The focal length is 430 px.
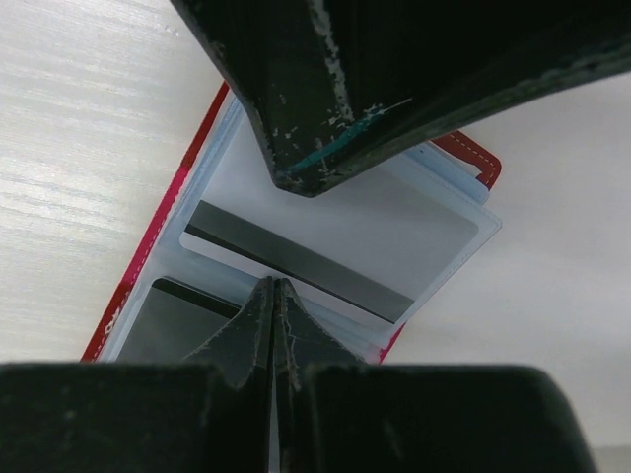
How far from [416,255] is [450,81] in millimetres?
94

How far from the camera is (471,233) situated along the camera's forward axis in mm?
150

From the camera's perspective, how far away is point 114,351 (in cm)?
13.7

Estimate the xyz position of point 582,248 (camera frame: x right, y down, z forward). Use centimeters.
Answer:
(11.3, 0.5, 19.1)

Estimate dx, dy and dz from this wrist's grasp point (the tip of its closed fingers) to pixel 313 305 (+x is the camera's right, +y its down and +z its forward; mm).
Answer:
(14, 7, 4)

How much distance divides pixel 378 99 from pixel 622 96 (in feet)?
0.51

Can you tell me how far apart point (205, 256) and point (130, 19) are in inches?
2.96

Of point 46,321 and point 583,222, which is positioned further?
point 583,222

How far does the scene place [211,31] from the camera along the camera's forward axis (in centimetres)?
6.9

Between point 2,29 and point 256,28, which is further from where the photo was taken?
point 2,29

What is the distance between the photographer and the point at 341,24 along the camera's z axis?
62 millimetres

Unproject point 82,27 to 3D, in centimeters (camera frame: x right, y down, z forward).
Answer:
(-6.8, -6.1, 11.8)

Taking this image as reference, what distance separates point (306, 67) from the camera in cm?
7.2

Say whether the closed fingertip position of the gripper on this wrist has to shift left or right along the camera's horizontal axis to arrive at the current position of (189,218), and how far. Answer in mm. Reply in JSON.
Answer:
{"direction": "left", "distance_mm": 25}

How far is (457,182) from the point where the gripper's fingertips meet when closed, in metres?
0.07

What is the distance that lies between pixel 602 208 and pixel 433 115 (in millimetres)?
159

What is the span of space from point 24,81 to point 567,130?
0.19m

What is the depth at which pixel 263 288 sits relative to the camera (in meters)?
0.13

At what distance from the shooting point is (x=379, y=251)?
148mm

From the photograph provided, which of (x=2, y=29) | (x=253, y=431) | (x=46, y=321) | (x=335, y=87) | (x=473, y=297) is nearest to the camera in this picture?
(x=253, y=431)

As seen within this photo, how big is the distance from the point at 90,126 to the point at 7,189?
0.105 ft

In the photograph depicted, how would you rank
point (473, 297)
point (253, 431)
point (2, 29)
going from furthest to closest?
point (473, 297) > point (2, 29) > point (253, 431)

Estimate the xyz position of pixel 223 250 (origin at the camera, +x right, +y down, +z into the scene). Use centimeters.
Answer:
(-3.0, 0.5, 13.7)

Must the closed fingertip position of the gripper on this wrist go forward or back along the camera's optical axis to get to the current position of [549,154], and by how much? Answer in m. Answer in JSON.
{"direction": "forward", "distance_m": 0.025}

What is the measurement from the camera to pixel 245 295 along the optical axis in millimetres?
145

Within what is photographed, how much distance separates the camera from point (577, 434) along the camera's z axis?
0.03 m

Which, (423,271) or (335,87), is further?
(423,271)
